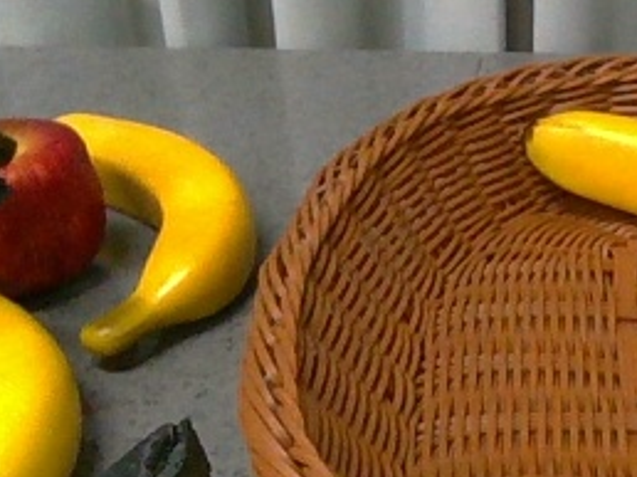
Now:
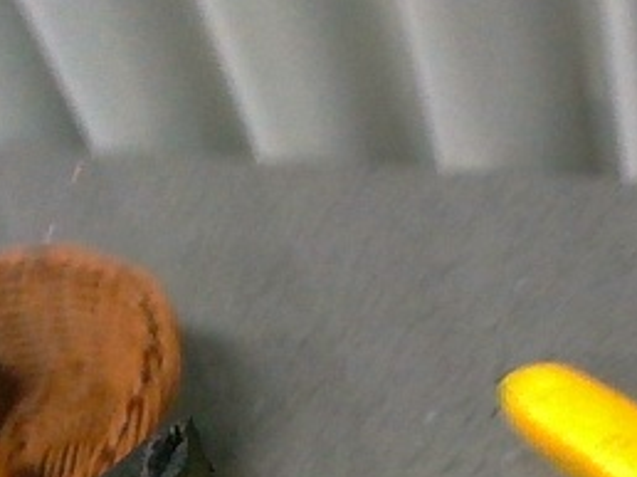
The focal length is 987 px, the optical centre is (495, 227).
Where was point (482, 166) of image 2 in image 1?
[21, 22]
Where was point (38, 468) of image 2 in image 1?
out of view
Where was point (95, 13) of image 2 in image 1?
out of view
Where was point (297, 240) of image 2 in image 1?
out of view
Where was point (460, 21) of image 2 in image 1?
out of view
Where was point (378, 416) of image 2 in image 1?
out of view
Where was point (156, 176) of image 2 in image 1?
out of view
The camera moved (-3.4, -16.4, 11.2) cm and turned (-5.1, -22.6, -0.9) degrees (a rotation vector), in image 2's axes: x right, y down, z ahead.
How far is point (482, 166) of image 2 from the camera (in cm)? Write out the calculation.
Same point in image 1: (21, 22)
Lens distortion: small
With the camera's turn undone = (21, 22) rotated by (5.1, 22.6, 0.9) degrees = (441, -51)
Parallax in y = -51 - 166 = -217 px
Pixels from centre = -51 - 227 = -278 px
Depth = (focal length * move down - pixels from centre * move ahead) / parallax = (987 * (-16.4) - (-278) * 11.2) / (-217) = (-16186.8 - (-3113.6)) / (-217) = -13073.2 / (-217) = 60.2 cm
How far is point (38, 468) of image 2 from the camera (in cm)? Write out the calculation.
Same point in image 1: out of view, so can't triangulate
Depth ~ 42.9 cm
